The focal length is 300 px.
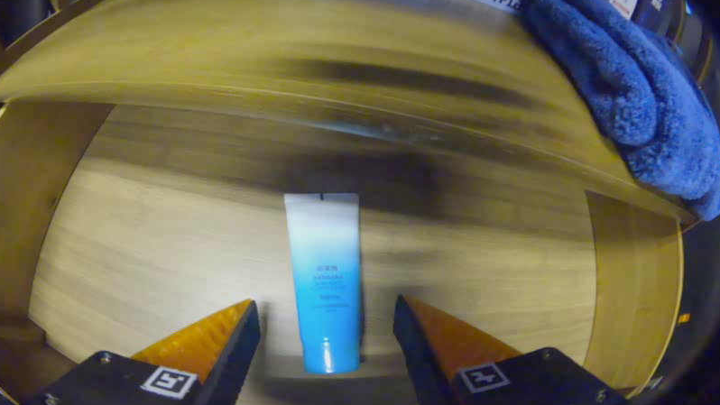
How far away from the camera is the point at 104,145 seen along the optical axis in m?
0.187

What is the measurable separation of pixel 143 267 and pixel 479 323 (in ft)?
0.779

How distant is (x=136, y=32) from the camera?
0.095 meters

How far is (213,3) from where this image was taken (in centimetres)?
11.3

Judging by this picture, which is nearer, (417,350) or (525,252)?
(417,350)

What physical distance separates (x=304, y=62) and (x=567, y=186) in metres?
0.275

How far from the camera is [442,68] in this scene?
10.2 centimetres

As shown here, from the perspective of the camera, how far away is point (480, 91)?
3.86 inches

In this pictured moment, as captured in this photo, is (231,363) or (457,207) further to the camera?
(457,207)

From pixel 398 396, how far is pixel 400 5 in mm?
275

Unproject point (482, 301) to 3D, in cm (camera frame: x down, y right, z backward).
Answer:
(8.0, 8.8, -18.6)

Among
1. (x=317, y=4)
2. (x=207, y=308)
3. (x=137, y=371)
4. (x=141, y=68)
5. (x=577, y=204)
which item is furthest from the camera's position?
(x=577, y=204)

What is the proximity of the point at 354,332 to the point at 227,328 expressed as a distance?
7.5 cm

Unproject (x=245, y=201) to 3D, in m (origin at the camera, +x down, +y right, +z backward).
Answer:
(0.000, -0.077, -0.191)

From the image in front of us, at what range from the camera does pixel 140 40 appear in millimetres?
91

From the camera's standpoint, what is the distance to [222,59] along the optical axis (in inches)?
3.46

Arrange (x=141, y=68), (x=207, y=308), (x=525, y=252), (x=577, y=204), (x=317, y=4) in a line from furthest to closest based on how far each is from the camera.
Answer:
(x=577, y=204), (x=525, y=252), (x=207, y=308), (x=317, y=4), (x=141, y=68)

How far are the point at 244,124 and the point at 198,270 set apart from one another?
132 millimetres

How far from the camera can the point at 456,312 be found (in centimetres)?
18.1

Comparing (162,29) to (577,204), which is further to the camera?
(577,204)

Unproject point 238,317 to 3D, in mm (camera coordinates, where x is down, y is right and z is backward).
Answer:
(62, -55, -119)

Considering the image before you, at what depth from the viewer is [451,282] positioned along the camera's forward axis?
0.188m

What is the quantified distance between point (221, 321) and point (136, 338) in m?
0.103
